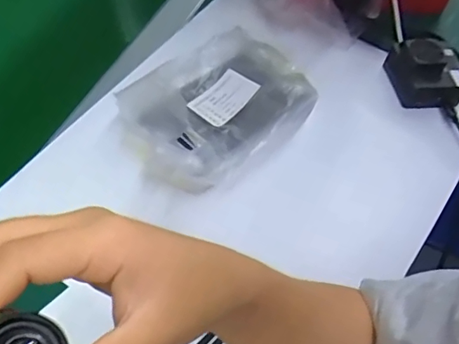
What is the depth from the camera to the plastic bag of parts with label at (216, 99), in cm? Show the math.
Edge pixels: (145, 170), (302, 73)
Actual size parallel to the image plane ≈ 19.9 cm
Size in pixels = √((302 - 145)² + (170 - 73)²) = 185 px
Focal length ≈ 500 px
Distance from the camera = focal length · actual size / size in pixels = 500 · 19.9 / 185 = 53.8 cm
